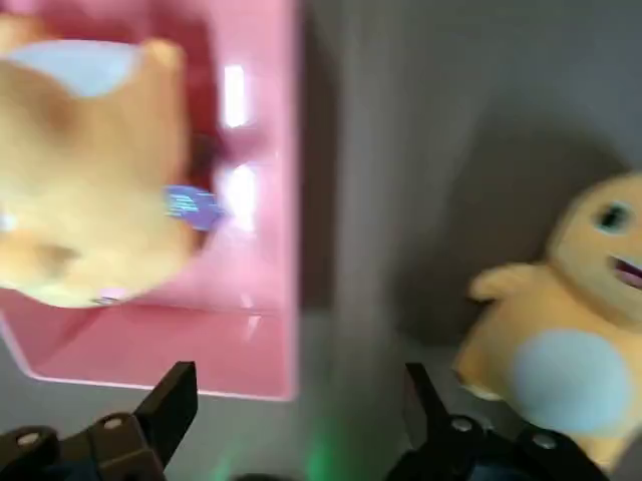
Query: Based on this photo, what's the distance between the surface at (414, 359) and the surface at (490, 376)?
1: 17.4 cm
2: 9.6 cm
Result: 2
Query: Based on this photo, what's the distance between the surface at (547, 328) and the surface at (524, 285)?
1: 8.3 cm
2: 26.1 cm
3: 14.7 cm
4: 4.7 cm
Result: 4
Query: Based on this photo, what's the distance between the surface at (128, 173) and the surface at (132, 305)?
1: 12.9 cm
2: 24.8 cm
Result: 2
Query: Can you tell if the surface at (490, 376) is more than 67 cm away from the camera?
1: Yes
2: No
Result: 2
